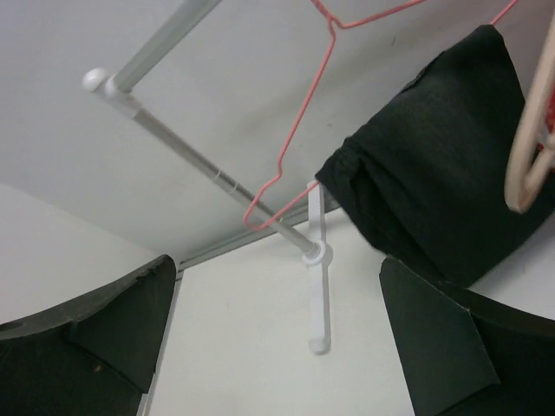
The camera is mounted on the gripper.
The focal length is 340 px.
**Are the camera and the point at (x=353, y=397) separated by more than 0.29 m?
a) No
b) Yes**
b)

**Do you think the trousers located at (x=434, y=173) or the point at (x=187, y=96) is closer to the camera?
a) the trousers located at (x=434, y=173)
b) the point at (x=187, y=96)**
a)

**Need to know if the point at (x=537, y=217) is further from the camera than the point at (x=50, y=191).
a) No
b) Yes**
a)

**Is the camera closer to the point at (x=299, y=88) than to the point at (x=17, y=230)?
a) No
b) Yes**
b)

